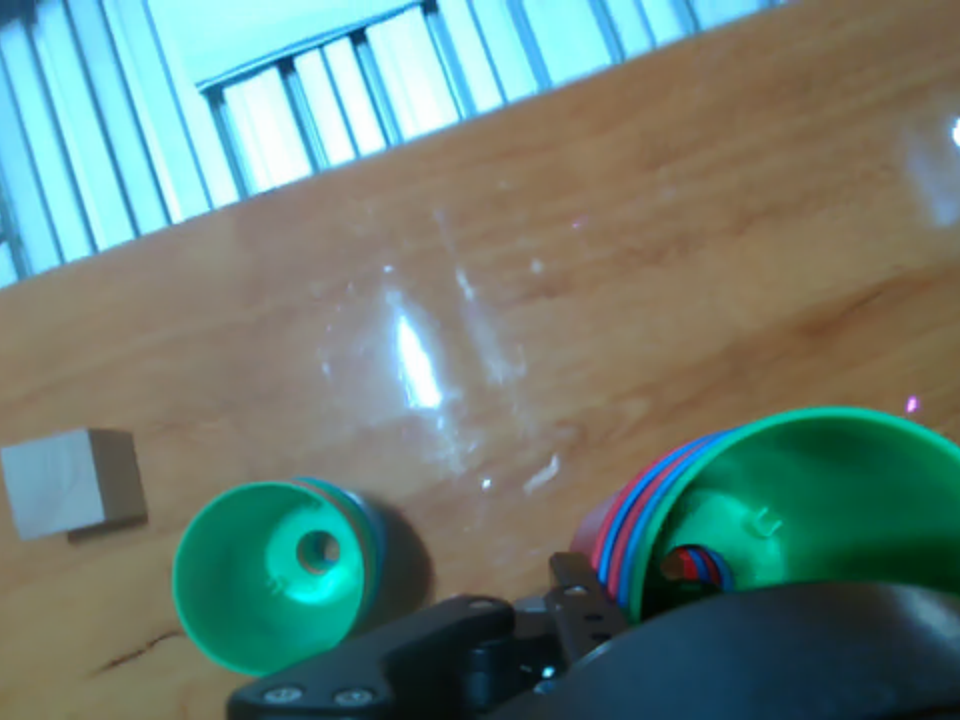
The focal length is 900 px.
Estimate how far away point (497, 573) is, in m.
0.489
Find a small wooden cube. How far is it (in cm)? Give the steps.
Pixel: (73, 483)
Endpoints: (63, 432), (82, 526)
Span in pixels = sqrt((82 - 63)^2 + (526 - 432)^2) = 96 px
Real span ≈ 4.8 cm
Distance from the camera = focal length * real span / span in pixels = 900 * 4.8 / 96 = 45.0 cm
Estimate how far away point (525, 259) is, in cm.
50.4
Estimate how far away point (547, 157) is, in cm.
50.9
